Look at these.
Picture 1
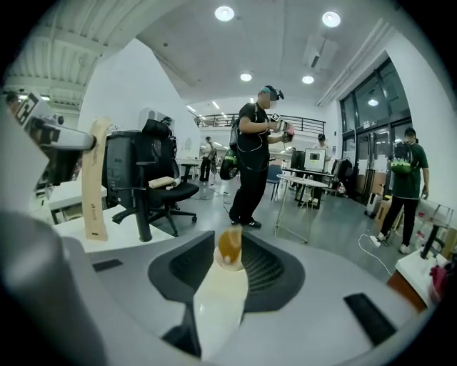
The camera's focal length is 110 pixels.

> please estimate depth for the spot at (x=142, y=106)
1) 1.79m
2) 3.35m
1
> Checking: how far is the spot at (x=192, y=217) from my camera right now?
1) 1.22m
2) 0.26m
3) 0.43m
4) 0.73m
1
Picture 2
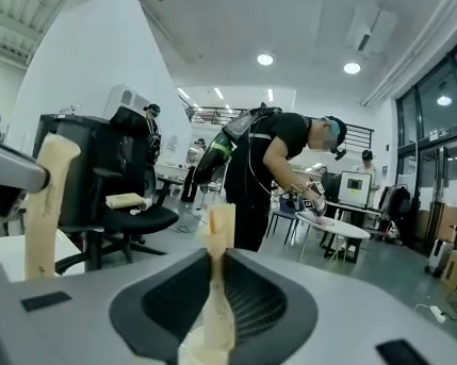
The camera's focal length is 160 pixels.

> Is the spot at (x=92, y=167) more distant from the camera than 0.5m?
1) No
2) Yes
2
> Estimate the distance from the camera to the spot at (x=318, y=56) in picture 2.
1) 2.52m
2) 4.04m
2
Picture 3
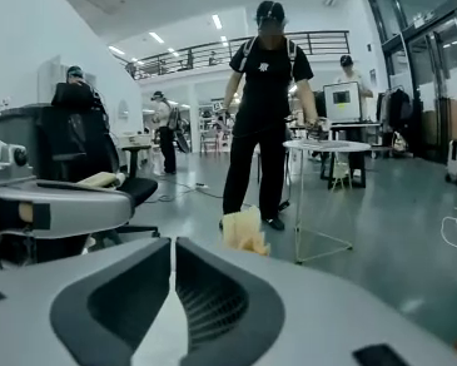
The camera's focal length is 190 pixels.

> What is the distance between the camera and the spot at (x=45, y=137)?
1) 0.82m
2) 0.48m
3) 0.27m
1
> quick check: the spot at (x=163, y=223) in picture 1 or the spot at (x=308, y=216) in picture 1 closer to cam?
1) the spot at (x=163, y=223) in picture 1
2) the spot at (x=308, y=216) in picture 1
1
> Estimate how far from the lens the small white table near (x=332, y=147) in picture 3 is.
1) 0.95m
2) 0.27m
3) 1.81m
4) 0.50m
1
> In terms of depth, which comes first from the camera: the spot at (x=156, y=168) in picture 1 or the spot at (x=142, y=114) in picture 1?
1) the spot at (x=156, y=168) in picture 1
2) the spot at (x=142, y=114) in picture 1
1
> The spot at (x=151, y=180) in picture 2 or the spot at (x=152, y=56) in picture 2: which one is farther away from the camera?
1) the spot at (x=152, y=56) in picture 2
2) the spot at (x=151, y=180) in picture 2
1
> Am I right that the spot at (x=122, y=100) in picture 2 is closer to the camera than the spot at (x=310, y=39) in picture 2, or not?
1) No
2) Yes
2
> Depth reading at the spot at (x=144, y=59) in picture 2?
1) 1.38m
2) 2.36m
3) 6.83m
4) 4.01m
2
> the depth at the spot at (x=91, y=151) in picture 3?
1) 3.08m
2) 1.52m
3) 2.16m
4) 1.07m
4
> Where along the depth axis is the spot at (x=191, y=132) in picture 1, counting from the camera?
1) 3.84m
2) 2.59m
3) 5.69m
1
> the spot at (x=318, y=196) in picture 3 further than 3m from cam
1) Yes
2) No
2
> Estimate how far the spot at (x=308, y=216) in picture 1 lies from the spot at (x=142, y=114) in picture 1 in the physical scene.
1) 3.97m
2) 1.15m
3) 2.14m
1
